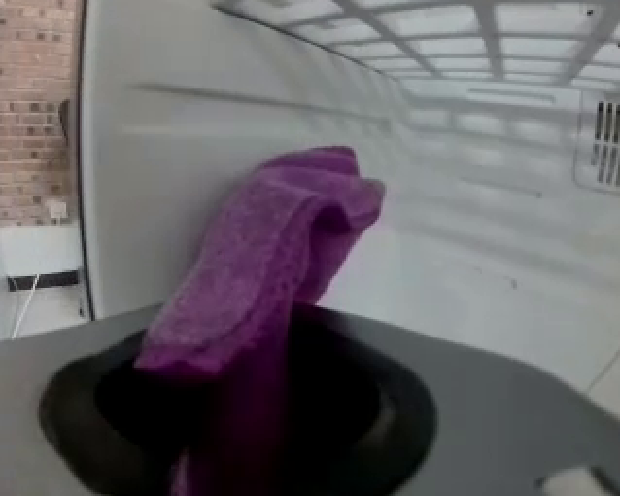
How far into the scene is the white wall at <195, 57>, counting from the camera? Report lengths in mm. About 67mm.
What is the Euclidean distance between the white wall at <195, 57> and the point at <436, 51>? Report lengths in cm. It comes to 10.2cm.
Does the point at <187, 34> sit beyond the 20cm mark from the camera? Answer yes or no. no
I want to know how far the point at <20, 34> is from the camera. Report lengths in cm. 62.1cm, roughly.
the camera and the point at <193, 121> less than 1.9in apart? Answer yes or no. no
